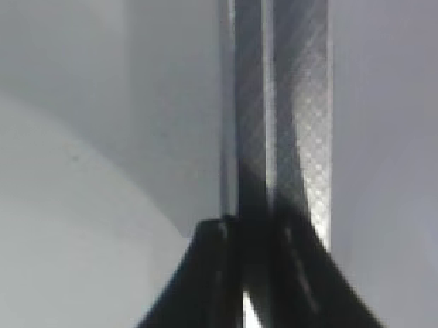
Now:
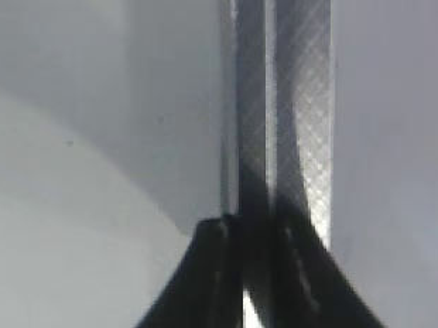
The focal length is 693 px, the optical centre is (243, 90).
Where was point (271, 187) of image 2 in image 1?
[271, 188]
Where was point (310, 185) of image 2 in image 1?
[309, 186]
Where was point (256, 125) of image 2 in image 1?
[257, 127]
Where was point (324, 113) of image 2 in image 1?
[323, 114]
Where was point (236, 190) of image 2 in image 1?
[236, 191]
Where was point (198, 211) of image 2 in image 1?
[198, 212]
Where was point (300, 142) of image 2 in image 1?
[299, 142]
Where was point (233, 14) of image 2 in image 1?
[234, 18]
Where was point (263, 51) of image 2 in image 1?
[263, 54]
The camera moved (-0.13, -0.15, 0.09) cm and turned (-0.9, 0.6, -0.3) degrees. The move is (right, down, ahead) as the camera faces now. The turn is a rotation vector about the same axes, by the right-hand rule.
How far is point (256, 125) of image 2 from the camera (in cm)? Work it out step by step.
In image 1: (257, 127)
Lens distortion: small
With the camera's turn undone = (257, 127) rotated by (0.9, -0.6, 0.3) degrees = (250, 116)
Shift in y = 116 - 125 = -9 px, too small to triangulate
Depth by eye ~ 13.9 cm
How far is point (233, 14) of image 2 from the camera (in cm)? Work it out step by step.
In image 1: (234, 18)
Lens distortion: small
With the camera's turn undone = (234, 18) rotated by (0.9, -0.6, 0.3) degrees = (227, 7)
Shift in y = 7 - 14 = -7 px, too small to triangulate
Depth by eye ~ 13.3 cm
